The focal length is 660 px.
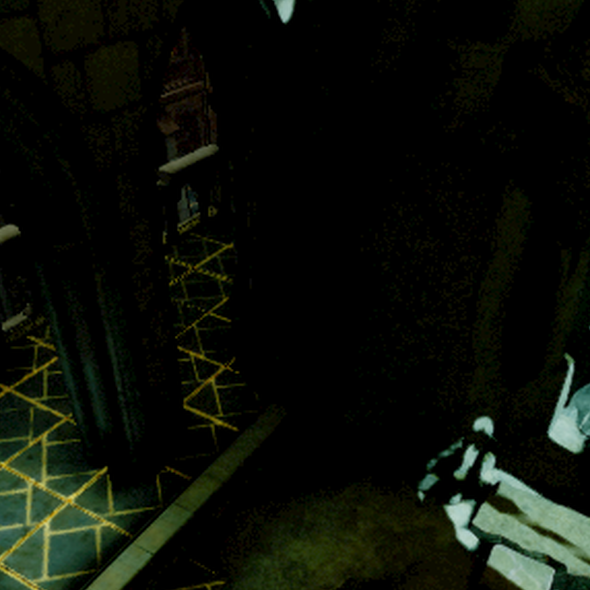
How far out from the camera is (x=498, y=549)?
22.6 feet

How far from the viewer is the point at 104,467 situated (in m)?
7.45

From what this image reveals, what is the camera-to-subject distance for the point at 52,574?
20.4ft

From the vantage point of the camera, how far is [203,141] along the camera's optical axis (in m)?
24.9

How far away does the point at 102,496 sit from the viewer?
709 centimetres

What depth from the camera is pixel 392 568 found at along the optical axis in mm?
6696

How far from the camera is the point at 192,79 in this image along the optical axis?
23775 millimetres

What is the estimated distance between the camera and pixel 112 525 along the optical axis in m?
6.75

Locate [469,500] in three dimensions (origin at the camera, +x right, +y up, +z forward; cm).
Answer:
(208, -247, 748)

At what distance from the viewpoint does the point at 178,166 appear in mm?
11802

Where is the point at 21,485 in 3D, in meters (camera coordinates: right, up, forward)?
(-3.03, -2.16, 7.22)

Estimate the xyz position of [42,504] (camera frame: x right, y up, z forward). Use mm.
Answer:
(-2736, -2301, 6991)
